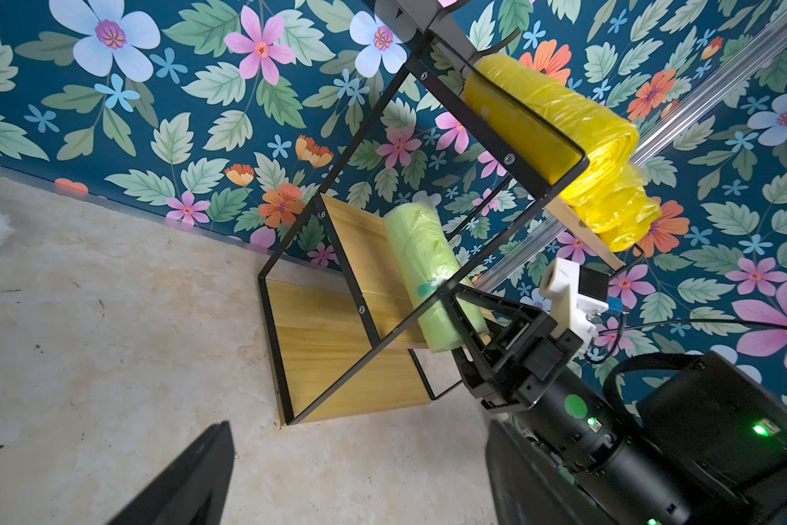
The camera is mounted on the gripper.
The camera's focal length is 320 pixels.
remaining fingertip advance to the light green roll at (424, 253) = 21.0cm.
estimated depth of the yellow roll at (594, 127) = 20.8cm.
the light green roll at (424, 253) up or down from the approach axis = Down.
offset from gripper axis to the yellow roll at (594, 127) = Right 15.0cm / up 6.6cm.
